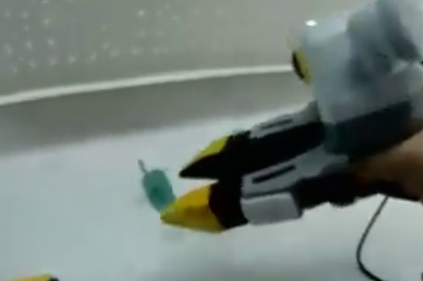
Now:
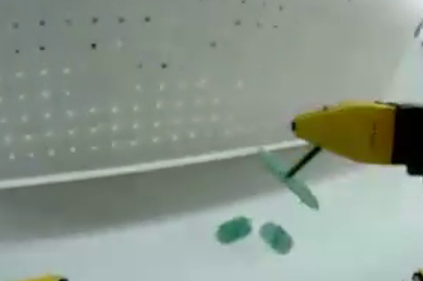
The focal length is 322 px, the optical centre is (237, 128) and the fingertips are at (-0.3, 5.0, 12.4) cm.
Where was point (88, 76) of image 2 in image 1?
out of view
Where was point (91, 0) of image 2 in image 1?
out of view
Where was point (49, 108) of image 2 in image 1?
[47, 25]
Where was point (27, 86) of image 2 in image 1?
[27, 4]
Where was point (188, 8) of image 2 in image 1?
out of view
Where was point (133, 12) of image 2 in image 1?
out of view
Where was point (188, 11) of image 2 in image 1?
out of view
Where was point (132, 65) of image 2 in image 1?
out of view
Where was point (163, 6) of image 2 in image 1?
out of view
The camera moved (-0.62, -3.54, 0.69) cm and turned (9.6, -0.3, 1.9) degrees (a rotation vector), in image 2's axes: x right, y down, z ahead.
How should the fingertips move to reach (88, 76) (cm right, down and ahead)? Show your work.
In image 1: out of view, so can't triangulate
Estimated depth ≈ 29.8 cm
Right of the camera ≈ -15.1 cm
Down from the camera ≈ -5.3 cm
Offset = (right, down, depth) − fingertips = (-15.1, -5.3, 29.8) − (-0.3, 5.0, 12.4) = (-14.8, -10.3, 17.4) cm
Is that point where the fingertips would close? no
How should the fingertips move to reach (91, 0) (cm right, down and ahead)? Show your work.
In image 1: out of view, so can't triangulate
Estimated depth ≈ 25.2 cm
Right of the camera ≈ -13.1 cm
Down from the camera ≈ -11.5 cm
Offset = (right, down, depth) − fingertips = (-13.1, -11.5, 25.2) − (-0.3, 5.0, 12.4) = (-12.8, -16.5, 12.8) cm
Is that point where the fingertips would close? no
